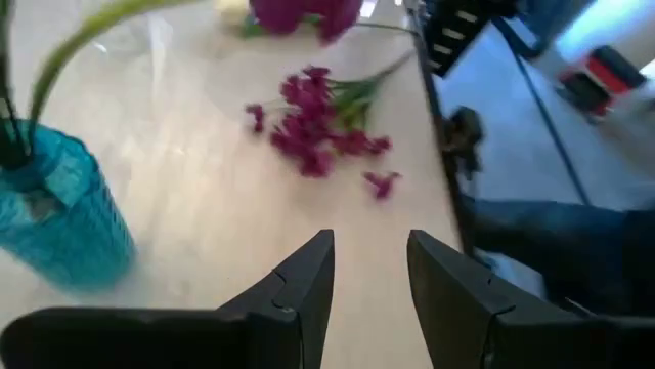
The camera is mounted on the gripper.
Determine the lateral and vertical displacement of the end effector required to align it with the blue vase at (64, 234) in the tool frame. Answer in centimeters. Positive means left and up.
[+14.0, -2.1]

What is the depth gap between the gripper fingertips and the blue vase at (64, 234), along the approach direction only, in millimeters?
46

